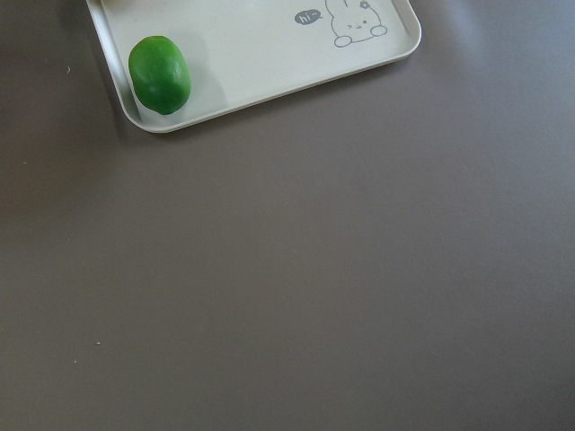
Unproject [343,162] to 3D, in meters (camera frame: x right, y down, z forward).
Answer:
(0.053, -0.053, 0.397)

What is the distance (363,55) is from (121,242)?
0.295m

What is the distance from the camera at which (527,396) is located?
1.193 ft

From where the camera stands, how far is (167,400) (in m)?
0.336

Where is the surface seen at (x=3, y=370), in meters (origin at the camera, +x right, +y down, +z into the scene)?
(-0.227, 0.122, 0.330)

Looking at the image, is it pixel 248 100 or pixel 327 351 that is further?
pixel 248 100

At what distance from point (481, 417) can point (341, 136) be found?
10.94 inches

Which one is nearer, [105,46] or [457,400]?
[457,400]

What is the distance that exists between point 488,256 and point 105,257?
345mm

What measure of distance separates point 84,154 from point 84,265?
0.100 m

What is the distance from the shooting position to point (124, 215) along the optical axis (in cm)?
36.7

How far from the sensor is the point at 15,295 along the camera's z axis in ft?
1.127

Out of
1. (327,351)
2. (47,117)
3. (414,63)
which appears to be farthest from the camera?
(414,63)

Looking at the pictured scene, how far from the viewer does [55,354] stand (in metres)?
0.336

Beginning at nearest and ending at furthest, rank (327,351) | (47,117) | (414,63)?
(327,351) → (47,117) → (414,63)

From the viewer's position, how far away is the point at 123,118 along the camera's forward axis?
38.6 centimetres

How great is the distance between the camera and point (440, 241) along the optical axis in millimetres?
388

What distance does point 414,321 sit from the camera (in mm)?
370

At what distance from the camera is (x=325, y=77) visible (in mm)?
408

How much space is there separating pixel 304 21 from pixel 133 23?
169 millimetres

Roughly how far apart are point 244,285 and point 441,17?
0.350 meters

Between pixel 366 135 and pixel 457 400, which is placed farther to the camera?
pixel 366 135

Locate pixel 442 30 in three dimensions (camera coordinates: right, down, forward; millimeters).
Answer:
(164, -199, 441)
